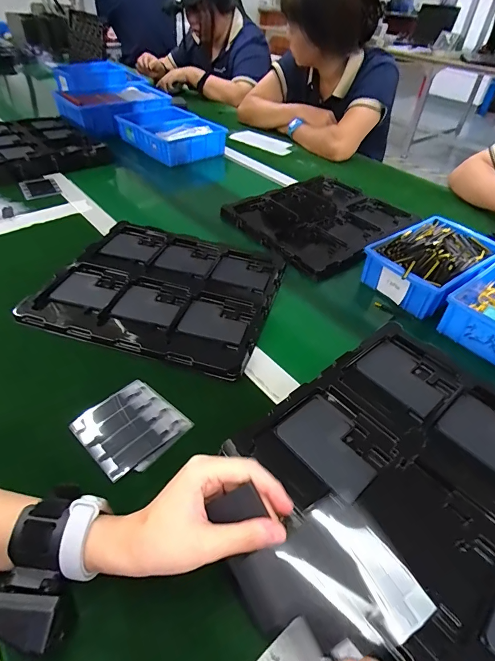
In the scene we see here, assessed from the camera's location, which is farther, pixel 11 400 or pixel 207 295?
pixel 207 295

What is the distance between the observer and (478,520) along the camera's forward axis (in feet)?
0.98

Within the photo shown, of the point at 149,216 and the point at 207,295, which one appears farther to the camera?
the point at 149,216

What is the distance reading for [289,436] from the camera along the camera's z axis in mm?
344

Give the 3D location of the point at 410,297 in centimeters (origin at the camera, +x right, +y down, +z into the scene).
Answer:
(24.3, -5.0, 54.7)

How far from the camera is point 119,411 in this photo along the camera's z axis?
1.315ft

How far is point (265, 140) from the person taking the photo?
1.11 m

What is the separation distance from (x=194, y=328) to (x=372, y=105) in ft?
3.04

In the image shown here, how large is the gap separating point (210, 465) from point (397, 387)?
9.29 inches

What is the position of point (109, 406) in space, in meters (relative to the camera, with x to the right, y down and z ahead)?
(-0.152, 0.083, 0.404)

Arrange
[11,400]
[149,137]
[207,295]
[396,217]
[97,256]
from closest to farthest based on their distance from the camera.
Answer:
[11,400] → [207,295] → [97,256] → [396,217] → [149,137]

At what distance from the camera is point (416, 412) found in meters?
0.38

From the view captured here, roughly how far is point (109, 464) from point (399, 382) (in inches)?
12.45

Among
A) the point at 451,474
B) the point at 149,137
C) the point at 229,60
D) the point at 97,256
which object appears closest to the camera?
the point at 451,474

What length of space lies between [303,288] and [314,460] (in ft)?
1.07

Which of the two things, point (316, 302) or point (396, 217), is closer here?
point (316, 302)

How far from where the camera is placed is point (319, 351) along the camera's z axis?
0.55m

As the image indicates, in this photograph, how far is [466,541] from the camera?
29.0 cm

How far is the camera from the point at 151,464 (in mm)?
369

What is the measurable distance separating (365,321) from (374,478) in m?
0.34

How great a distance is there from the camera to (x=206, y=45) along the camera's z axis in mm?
1451

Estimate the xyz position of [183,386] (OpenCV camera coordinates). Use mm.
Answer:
(-78, 68, 443)

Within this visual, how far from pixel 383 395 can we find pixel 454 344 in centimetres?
20.5
